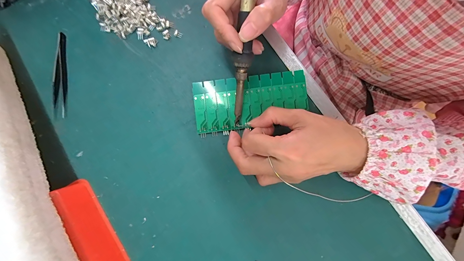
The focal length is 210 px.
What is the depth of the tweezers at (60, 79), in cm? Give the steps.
Edges: (61, 32), (61, 116)
Actual span parallel to the image plane ≈ 11.0 cm
Span in the image = 116 − 32 = 84 px
Distance from the camera = focal length × actual span / span in the image = 210 × 11.0 / 84 = 27.5 cm
